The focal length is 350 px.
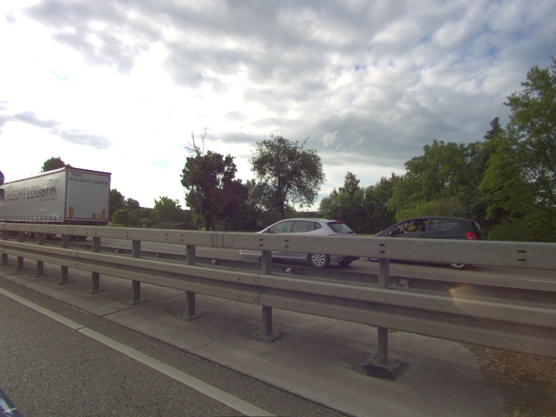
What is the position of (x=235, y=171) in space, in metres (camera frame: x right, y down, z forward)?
(-3.32, -2.78, 26.67)

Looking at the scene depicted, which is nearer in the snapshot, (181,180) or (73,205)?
(73,205)

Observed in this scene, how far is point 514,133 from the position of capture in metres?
15.2

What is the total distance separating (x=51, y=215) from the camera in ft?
62.5

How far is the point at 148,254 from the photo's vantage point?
12.7 metres

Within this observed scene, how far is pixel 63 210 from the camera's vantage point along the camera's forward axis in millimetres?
18260

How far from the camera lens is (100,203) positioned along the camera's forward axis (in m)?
19.9

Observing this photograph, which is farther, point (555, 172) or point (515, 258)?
point (555, 172)

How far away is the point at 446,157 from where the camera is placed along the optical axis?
1838 inches

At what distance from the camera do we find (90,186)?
1933cm

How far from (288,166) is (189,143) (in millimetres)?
8910

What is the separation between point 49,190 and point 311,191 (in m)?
15.9

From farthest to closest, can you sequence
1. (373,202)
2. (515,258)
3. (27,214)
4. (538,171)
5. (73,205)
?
(373,202) → (27,214) → (73,205) → (538,171) → (515,258)

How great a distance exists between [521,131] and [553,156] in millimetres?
1522

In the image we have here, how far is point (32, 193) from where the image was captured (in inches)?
841

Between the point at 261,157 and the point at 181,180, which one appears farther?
the point at 181,180

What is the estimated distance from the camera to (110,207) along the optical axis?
2034cm

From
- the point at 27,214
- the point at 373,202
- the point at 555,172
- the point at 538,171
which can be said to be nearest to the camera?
the point at 555,172

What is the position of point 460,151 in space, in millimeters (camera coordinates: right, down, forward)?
(23471, -7209, 46361)

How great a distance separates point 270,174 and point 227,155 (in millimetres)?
4289

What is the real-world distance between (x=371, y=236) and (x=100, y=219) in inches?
793

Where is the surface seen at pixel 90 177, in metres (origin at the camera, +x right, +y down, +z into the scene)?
(-10.82, -1.72, 19.34)

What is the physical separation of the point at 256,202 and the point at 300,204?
3.72 m
